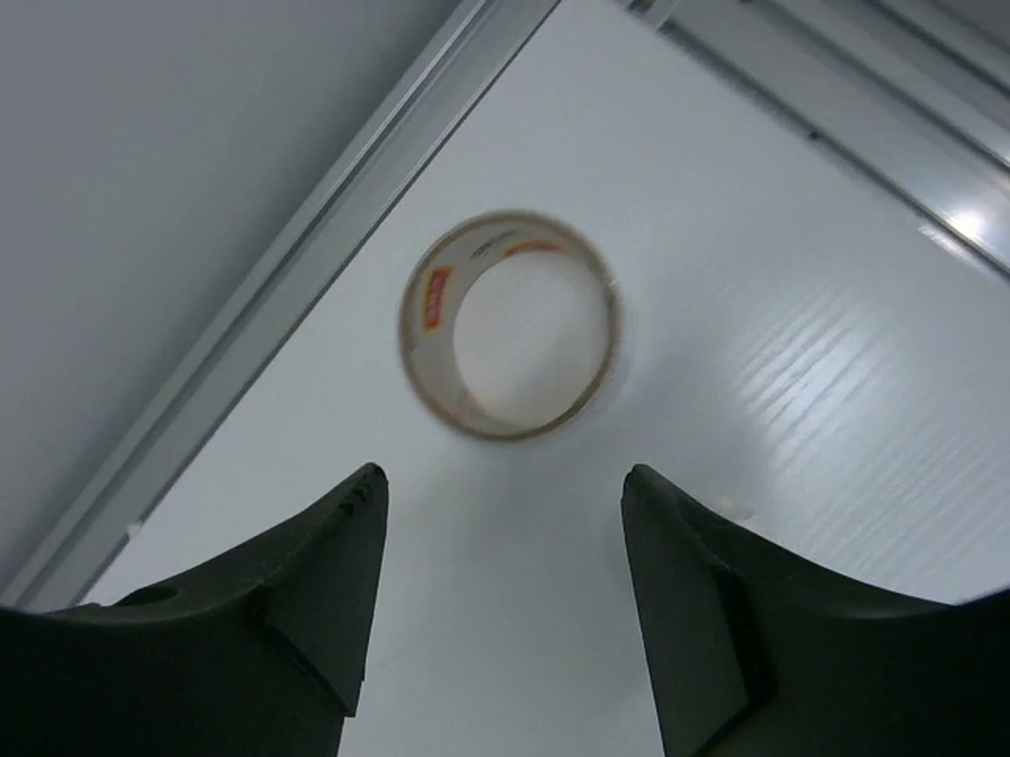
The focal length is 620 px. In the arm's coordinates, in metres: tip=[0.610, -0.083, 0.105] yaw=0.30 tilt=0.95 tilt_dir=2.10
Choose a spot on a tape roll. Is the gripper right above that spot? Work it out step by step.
Tape roll: pixel (493, 237)
Spot straight below the gripper: (593, 457)
Error right in the picture ≈ -0.033 m
Error up in the picture ≈ 0.088 m
Picture right, in the arm's axes = (cos(yaw), sin(yaw)) = (cos(0.30), sin(0.30)) = (0.955, 0.296)
Picture up, in the arm's axes = (-sin(yaw), cos(yaw)) = (-0.296, 0.955)
Move = error right × picture right + error up × picture up = -0.033 × (0.955, 0.296) + 0.088 × (-0.296, 0.955) = (-0.058, 0.074) m
New position = tip + move = (0.610, -0.083) + (-0.058, 0.074) = (0.552, -0.009) m
Distance to move = √((-0.058)² + 0.074²) = 0.094 m
Lined up (within 0.02 m)? 0.094 ≥ 0.02, so no
